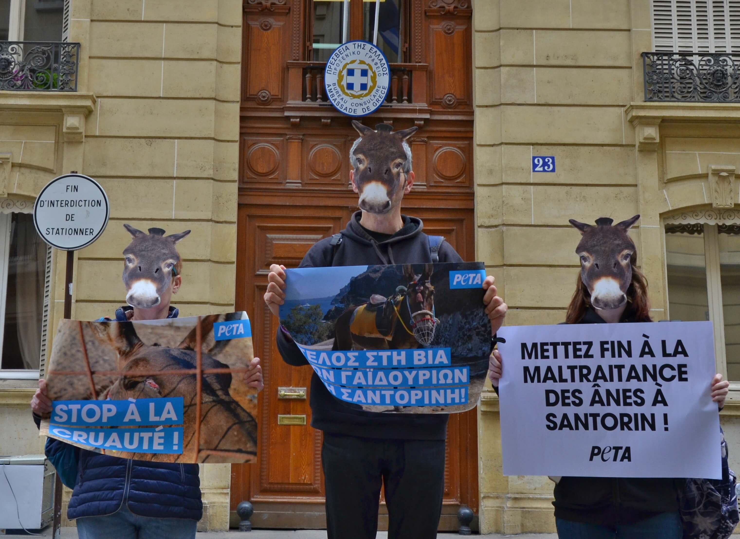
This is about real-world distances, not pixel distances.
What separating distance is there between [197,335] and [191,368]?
0.16m

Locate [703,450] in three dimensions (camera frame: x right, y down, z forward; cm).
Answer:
(154, 83, 357)

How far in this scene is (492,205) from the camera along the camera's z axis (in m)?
8.58

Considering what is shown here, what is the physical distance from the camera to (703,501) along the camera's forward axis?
3434 mm

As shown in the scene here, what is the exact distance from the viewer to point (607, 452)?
11.9ft

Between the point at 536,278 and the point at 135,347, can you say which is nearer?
the point at 135,347

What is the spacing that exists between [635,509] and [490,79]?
6333 mm

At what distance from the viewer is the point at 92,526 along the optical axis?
3340mm

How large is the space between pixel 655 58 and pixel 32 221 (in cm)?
734

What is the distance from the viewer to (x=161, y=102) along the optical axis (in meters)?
8.61

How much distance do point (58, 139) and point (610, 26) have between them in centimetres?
633

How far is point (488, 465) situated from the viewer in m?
8.17

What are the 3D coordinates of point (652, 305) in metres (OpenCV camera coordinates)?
(2.93, 0.38, 8.04)

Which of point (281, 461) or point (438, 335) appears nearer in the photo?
point (438, 335)

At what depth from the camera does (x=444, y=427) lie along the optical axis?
338cm

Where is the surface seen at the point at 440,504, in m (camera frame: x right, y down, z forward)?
(0.30, 1.01, 3.33)

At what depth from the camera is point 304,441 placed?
330 inches

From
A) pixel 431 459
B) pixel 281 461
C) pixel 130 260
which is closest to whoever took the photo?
pixel 431 459

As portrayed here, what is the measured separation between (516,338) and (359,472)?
1.10 metres

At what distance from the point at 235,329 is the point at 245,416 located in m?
0.41

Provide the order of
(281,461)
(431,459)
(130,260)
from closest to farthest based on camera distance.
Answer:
(431,459)
(130,260)
(281,461)

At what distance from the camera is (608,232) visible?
12.9ft
